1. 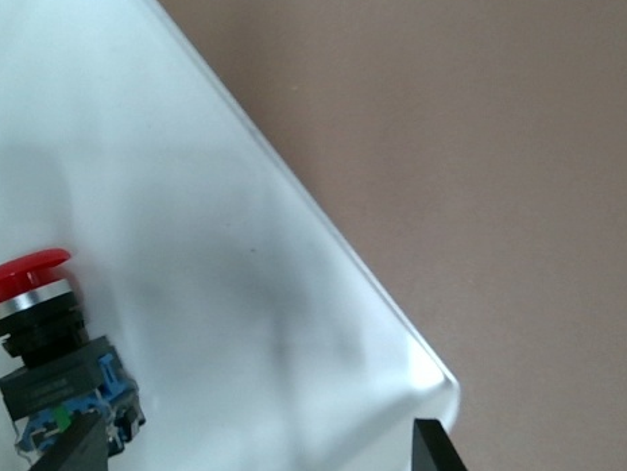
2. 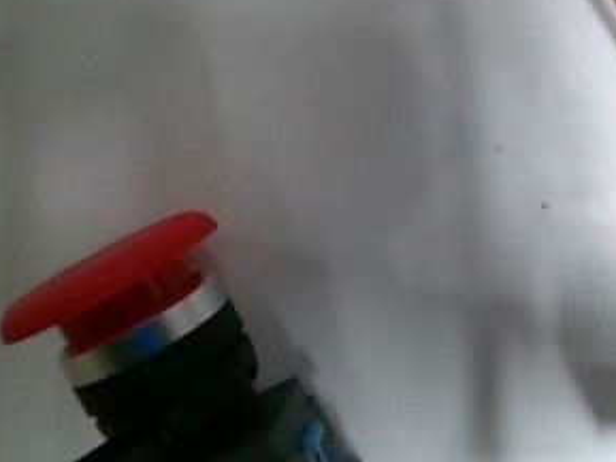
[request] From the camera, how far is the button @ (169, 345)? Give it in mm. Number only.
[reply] 143
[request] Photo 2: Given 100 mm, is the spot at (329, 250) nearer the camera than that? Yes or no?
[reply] No.
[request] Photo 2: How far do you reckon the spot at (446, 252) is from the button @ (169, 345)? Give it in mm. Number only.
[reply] 52
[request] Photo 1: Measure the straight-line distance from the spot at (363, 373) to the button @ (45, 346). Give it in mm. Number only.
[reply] 123
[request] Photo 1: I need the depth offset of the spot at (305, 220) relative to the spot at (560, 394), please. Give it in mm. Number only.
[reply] -135
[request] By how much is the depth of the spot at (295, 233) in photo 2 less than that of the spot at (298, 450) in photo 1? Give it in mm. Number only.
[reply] 43
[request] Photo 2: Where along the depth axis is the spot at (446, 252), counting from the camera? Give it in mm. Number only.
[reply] 158
